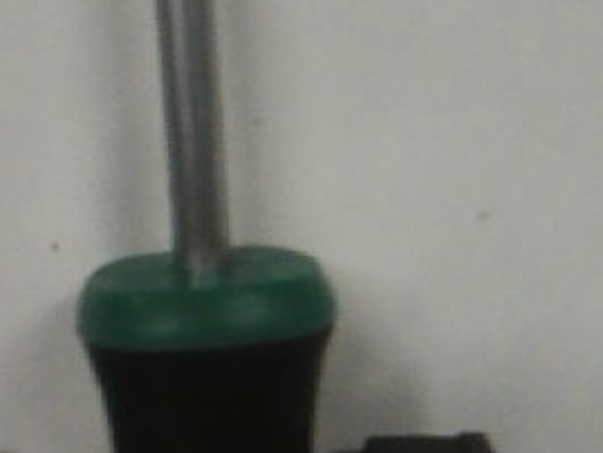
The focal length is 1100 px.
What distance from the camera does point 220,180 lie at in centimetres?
11.6

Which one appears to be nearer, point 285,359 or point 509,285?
point 285,359

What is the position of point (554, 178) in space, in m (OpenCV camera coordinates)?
(0.029, -0.005, 0.131)

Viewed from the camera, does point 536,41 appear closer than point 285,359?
No

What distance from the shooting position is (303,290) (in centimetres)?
11.2

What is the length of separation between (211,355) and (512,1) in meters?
0.054

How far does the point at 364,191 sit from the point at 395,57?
0.051 feet

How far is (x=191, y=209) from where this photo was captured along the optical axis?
11.4 cm

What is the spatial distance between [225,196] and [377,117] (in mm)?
21

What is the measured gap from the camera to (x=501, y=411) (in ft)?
0.444

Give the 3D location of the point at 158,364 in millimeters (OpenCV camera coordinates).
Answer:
(-13, 13, 104)

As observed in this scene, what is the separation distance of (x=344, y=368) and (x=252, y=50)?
39 millimetres

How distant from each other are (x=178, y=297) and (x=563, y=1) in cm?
5.6

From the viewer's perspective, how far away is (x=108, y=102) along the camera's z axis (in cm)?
12.2

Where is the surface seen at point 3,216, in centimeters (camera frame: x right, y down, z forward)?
(-3.4, -0.1, 12.3)

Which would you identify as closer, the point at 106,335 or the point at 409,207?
the point at 106,335

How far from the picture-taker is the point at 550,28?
0.128 metres

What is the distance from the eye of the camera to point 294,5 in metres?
0.123

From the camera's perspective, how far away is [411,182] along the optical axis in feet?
0.422

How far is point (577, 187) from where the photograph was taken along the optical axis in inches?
5.18

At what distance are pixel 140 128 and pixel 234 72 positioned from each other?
1.2cm
